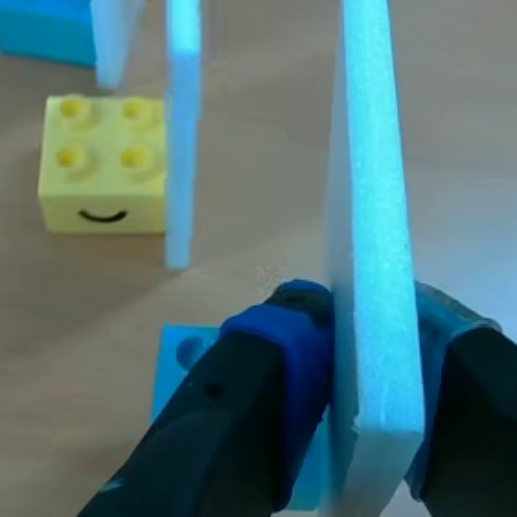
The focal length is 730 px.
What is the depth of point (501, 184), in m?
0.226
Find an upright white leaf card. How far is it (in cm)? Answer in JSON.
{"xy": [370, 194], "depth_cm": 9.5}
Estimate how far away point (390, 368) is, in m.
0.083
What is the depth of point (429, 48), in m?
0.248
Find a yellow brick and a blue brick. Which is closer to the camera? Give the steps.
Yellow brick: pixel (100, 164), depth ≈ 17.7 cm
Blue brick: pixel (39, 0), depth ≈ 20.3 cm
Comparison: 17.7 < 20.3
Answer: yellow brick
